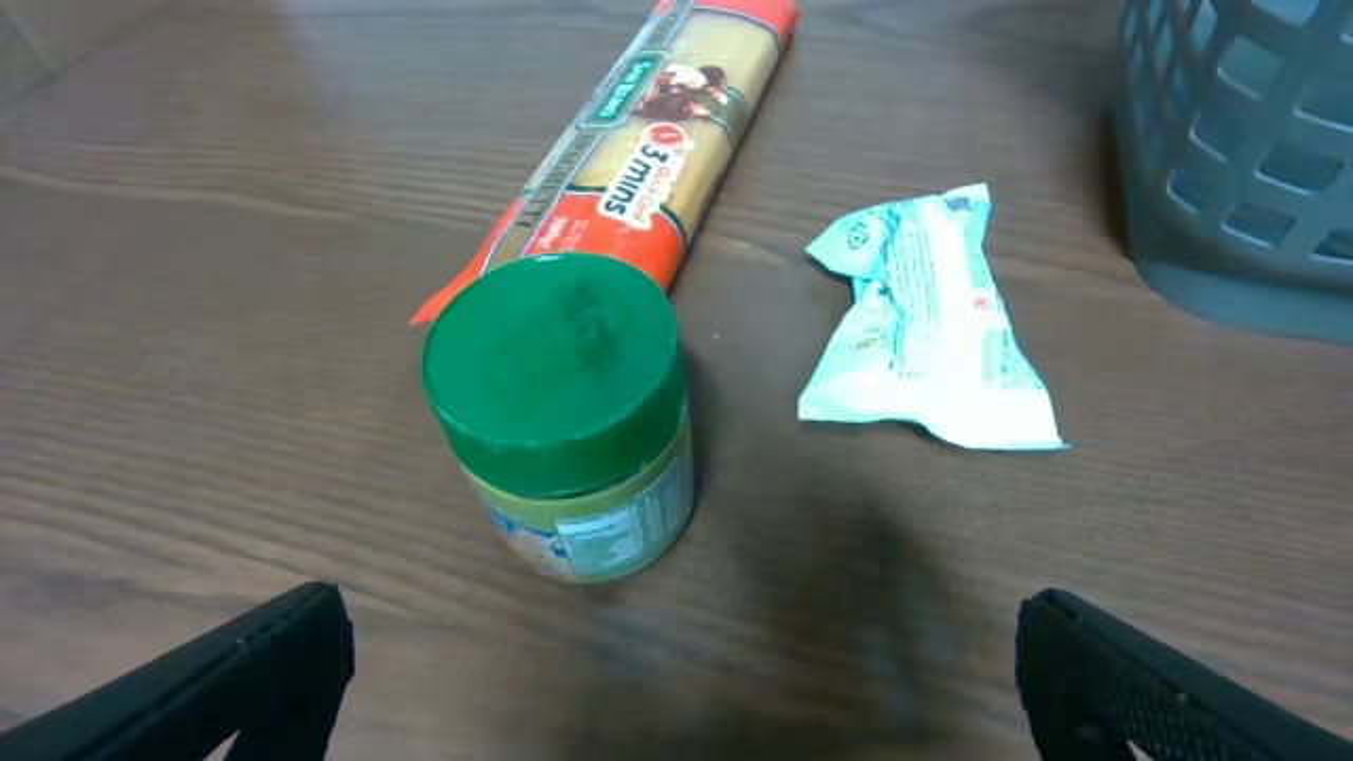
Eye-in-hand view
**Question:** Give your best guess for how wide the green-lidded jar at (552, 356) is.
**Answer:** Probably around 2.3in.

**Question:** how big is the green-lidded jar at (552, 356) lengthwise
**Answer:** Looks like 3.8in.

